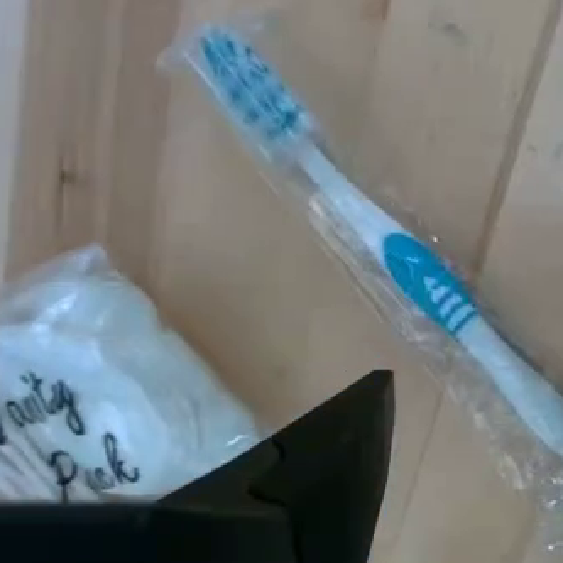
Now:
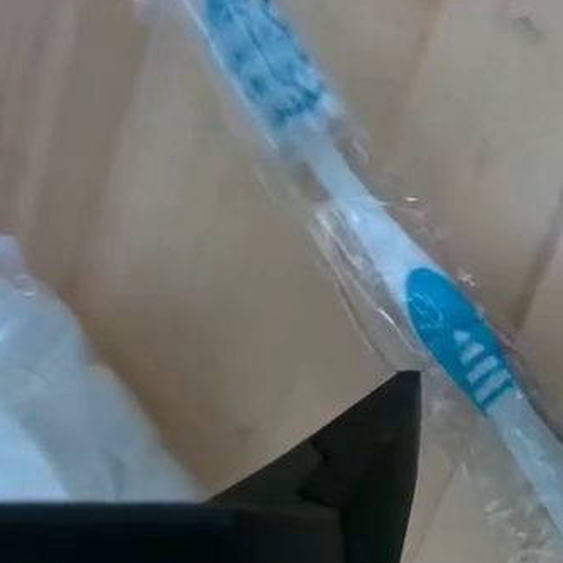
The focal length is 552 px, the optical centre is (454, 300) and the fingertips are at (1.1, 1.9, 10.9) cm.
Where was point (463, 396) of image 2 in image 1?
[439, 327]
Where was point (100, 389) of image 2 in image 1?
[173, 350]
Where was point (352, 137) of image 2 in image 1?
[326, 142]
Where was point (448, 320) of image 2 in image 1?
[419, 270]
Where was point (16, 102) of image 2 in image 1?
[84, 146]
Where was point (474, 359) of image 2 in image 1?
[443, 297]
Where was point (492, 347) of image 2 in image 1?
[456, 287]
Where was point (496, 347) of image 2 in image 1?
[459, 287]
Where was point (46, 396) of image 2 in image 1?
[139, 355]
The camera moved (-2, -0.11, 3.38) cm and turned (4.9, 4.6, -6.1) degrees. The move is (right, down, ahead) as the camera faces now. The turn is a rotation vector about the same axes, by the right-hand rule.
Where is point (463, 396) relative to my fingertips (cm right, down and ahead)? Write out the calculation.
Same point in image 1: (439, 327)
Lens distortion: small
With the camera's turn undone = (439, 327) rotated by (-4.9, -4.6, 6.1) degrees = (389, 371)
Disparity in x = 389 - 463 = -74 px
Pixels from centre = 389 - 454 = -65 px
Depth = (focal length * move right - pixels from centre * move ahead) / disparity = (552 * (-2) - (-65) * 3.38) / (-74) = (-1104 - (-219.7)) / (-74) = -884.3 / (-74) = 11.9 cm
Right of the camera = (x - centre x) * depth / focal length = (463 - 454) * 11.9 / 552 = 0.2 cm
Down from the camera = (y - centre y) * depth / focal length = (396 - 300) * 11.9 / 552 = 2.1 cm
From the fingertips = (right, down, depth) - fingertips = (0.2, 2.1, 11.9) - (1.1, 1.9, 10.9) = (-0.9, 0.2, 1.0) cm
If I closed now, would that point be between the fingertips? maybe
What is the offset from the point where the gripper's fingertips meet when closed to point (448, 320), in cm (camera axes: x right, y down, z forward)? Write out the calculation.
Same point in image 1: (419, 270)
Lens distortion: small
With the camera's turn undone = (419, 270) rotated by (-4.9, -4.6, 6.1) degrees = (375, 311)
Disparity in x = 375 - 448 = -73 px
Pixels from centre = 375 - 454 = -79 px
Depth = (focal length * move right - pixels from centre * move ahead) / disparity = (552 * (-2) - (-79) * 3.38) / (-73) = (-1104 - (-267.02)) / (-73) = -836.98 / (-73) = 11.5 cm
Right of the camera = (x - centre x) * depth / focal length = (448 - 454) * 11.5 / 552 = -0.1 cm
Down from the camera = (y - centre y) * depth / focal length = (320 - 300) * 11.5 / 552 = 0.4 cm
From the fingertips = (right, down, depth) - fingertips = (-0.1, 0.4, 11.5) - (1.1, 1.9, 10.9) = (-1.2, -1.5, 0.6) cm
If I closed now, would that point be between the fingertips? maybe
